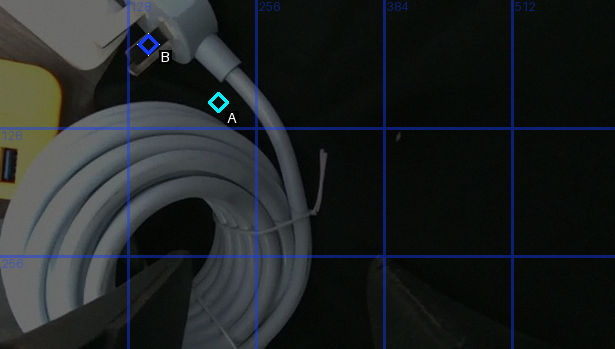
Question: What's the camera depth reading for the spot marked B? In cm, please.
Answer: Approx. 17.6 centimeters.

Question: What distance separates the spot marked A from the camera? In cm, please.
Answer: Approx. 18.6 centimeters.

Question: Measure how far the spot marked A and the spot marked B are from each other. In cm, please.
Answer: Approx. 3.3 centimeters.

